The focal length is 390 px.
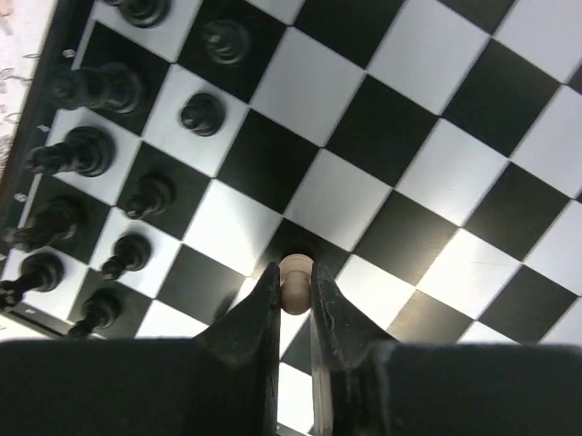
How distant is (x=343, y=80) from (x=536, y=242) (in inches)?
4.02

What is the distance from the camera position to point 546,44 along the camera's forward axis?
0.447 feet

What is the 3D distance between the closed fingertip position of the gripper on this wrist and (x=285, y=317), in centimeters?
3.6

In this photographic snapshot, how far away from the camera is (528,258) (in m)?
0.16

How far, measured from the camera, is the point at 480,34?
0.449ft

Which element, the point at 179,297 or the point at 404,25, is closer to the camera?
the point at 404,25

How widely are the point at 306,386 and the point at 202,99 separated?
0.449ft

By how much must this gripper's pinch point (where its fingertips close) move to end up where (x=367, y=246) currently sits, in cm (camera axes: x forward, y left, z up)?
(1.4, -2.9, 0.8)

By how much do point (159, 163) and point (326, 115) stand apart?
2.69 inches

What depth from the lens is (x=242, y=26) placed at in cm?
13.9

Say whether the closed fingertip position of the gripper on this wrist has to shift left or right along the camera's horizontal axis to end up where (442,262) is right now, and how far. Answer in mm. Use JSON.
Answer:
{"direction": "right", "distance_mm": 61}

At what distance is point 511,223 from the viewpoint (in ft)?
0.51

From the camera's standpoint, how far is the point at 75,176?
0.529 ft

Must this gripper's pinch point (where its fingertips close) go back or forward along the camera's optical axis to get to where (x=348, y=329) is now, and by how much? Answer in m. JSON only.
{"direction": "back", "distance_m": 0.067}

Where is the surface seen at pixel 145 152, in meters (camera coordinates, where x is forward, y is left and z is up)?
(0.156, 0.057, 0.026)

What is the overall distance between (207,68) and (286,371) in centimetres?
13.6

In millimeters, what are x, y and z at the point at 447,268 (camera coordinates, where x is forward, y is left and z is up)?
(163, -66, -21)

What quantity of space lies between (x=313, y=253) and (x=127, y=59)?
103 millimetres

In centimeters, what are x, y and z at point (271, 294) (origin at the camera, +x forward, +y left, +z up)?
(10.6, 0.5, -2.1)

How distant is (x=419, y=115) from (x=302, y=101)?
4.4 centimetres

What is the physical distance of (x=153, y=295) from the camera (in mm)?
176

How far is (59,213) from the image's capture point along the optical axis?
0.521 ft

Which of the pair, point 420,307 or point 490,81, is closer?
point 490,81

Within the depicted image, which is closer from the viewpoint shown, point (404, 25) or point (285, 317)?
point (404, 25)

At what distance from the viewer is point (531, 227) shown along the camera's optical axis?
15.6cm
